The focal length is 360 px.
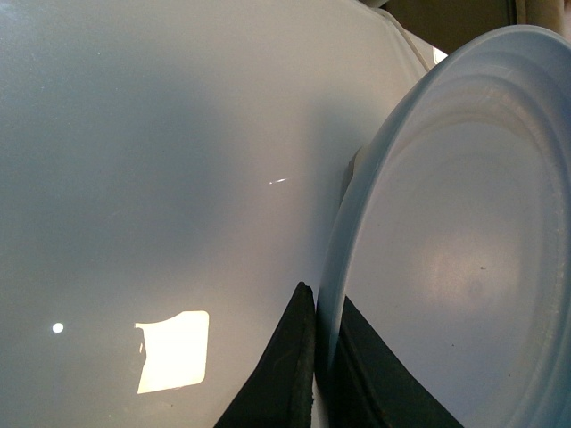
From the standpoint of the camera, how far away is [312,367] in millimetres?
71

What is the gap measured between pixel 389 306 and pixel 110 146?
27.5cm

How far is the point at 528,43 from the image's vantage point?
12.4 cm

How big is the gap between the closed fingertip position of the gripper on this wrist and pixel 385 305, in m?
0.038

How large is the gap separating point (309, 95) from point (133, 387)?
35.8 centimetres

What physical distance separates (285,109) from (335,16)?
0.167 metres

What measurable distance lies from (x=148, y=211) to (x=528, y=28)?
0.290 m

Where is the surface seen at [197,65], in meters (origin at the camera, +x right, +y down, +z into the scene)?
(-0.089, -0.156, 0.360)

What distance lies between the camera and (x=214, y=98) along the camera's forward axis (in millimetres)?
367

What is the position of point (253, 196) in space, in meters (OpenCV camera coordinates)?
(-0.033, -0.024, 0.379)

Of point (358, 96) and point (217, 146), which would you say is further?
point (358, 96)

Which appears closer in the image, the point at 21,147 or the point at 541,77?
the point at 541,77

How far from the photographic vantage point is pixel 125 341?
11.53 inches

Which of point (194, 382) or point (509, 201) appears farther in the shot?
point (194, 382)

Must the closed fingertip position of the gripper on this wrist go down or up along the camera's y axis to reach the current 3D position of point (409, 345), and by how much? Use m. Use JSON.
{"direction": "down", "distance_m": 0.027}

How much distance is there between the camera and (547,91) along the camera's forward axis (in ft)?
0.484

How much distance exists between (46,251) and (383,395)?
0.945 ft

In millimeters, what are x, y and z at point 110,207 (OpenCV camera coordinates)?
(-148, -10, 300)

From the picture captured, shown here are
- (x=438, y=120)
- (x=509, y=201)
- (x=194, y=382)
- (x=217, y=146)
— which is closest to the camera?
(x=438, y=120)

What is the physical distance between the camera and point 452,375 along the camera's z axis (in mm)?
153

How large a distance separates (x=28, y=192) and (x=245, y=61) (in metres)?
0.249

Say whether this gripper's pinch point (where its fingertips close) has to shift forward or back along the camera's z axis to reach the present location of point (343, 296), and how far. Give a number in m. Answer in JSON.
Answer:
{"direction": "back", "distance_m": 0.019}

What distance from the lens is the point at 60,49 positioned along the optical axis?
29.1 cm

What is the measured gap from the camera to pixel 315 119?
435 mm

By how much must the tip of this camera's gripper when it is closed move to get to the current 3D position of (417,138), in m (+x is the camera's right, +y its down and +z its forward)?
(0.038, -0.050, 0.026)

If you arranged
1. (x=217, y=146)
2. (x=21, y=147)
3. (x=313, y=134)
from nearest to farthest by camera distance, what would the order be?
(x=21, y=147) < (x=217, y=146) < (x=313, y=134)

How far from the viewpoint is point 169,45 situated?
13.62 inches
